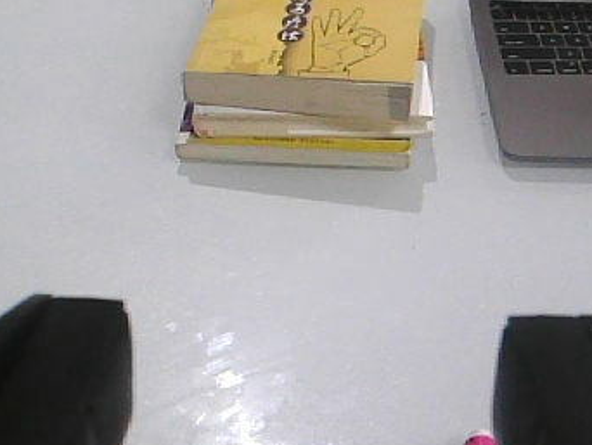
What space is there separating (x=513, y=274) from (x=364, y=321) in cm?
9.4

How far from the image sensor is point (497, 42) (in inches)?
25.42

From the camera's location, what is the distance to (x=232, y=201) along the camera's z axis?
0.537 meters

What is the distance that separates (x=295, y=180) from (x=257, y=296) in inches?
3.92

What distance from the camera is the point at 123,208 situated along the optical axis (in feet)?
1.749

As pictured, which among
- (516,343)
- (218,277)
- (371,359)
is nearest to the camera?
(516,343)

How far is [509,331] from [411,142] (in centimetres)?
45.0

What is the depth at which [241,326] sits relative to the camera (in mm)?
467

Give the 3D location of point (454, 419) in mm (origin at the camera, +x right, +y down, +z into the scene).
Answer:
(78, 97, 425)

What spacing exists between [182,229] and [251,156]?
0.235 feet

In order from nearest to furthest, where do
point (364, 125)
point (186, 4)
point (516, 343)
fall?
point (516, 343)
point (364, 125)
point (186, 4)

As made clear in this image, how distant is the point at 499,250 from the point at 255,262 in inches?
5.72

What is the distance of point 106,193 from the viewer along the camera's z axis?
0.543m

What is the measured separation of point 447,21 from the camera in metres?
0.684

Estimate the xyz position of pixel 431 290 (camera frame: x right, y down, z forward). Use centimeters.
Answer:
(7.7, 3.8, 48.4)

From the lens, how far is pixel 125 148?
22.60 inches

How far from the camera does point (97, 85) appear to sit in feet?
2.048

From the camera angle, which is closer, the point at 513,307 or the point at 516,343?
the point at 516,343

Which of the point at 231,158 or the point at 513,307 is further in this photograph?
the point at 231,158

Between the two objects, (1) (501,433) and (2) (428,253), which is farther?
(2) (428,253)

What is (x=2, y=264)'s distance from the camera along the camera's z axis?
19.74 inches

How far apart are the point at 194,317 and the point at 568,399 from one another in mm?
391

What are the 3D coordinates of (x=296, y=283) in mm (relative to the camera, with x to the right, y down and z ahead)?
(1, 35, 488)
